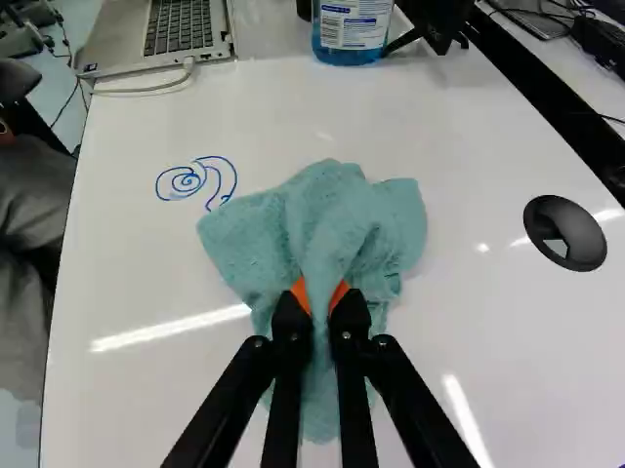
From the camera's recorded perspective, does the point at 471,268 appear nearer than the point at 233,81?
Yes

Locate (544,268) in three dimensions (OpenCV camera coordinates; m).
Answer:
(0.216, 0.025, 0.223)

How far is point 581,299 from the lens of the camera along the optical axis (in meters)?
0.211

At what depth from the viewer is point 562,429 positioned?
0.555ft

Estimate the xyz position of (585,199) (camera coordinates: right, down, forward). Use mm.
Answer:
(303, -50, 260)

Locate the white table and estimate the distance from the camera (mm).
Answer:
(122, 264), 212 mm

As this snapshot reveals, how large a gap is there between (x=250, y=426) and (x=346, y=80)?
414 mm

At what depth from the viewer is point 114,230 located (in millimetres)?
225

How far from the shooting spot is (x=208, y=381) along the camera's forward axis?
0.582 feet

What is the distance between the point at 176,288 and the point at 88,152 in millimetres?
209

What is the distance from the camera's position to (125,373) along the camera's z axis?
0.176m

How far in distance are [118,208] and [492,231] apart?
384 millimetres

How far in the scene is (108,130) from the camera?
0.912 ft

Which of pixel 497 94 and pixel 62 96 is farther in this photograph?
pixel 62 96

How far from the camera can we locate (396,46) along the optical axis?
34.7cm

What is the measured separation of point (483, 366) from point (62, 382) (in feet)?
1.084

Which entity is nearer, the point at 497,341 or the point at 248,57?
the point at 497,341

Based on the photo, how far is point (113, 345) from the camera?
7.23 inches
